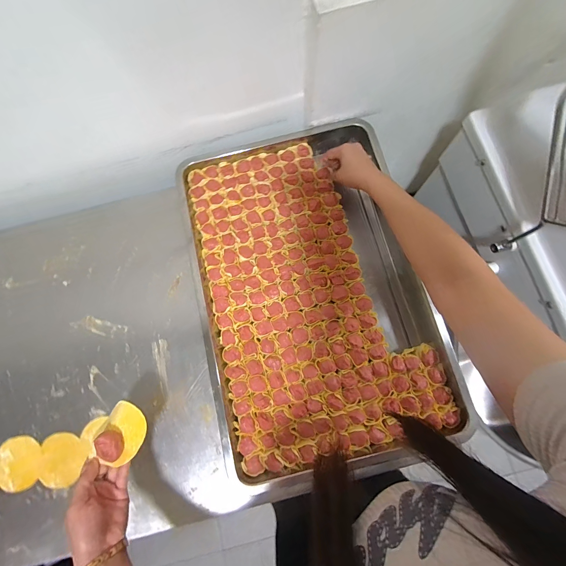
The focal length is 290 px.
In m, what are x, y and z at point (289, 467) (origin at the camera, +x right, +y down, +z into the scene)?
(0.011, 0.287, 0.456)

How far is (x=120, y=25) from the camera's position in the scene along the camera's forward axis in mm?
601

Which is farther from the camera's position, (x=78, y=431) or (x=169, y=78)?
(x=169, y=78)

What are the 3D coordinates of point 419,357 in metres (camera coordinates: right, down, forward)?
(0.224, 0.122, 0.479)

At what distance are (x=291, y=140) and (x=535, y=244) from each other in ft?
1.50

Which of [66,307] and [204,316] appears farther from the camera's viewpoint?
[66,307]

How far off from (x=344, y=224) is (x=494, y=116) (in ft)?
1.01

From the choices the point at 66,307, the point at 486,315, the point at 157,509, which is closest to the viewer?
the point at 486,315

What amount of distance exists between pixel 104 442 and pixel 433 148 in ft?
2.79

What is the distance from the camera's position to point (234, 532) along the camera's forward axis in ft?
3.68

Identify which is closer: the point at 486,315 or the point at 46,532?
the point at 486,315

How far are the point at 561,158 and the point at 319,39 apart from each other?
1.158 feet

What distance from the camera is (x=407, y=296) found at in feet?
1.73

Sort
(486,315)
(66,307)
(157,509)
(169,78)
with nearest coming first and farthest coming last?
(486,315) < (157,509) < (66,307) < (169,78)

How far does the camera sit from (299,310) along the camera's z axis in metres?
0.51

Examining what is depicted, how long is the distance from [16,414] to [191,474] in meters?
0.33

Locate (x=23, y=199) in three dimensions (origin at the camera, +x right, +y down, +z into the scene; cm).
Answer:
(-60.0, -19.3, 67.6)

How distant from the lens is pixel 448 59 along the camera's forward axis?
52.6cm

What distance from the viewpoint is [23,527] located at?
472mm

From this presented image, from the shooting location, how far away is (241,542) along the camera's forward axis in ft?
3.64

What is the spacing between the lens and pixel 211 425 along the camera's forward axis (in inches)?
19.76

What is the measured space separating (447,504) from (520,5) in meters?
0.66

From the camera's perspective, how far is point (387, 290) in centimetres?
53.8
